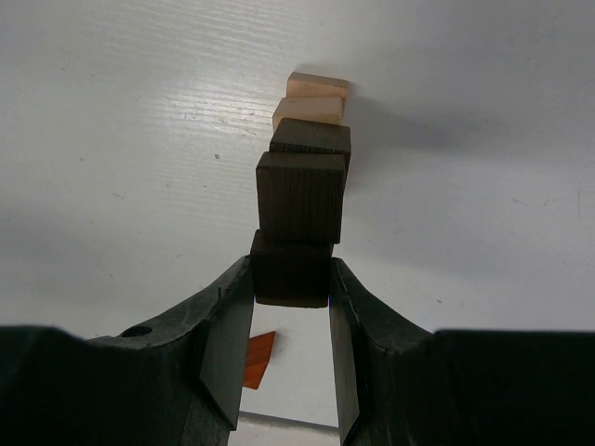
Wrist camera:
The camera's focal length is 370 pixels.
Within 2.9 cm, is the end effector aimed at the small dark brown wooden block at (298, 185)? Reply YES or NO.

NO

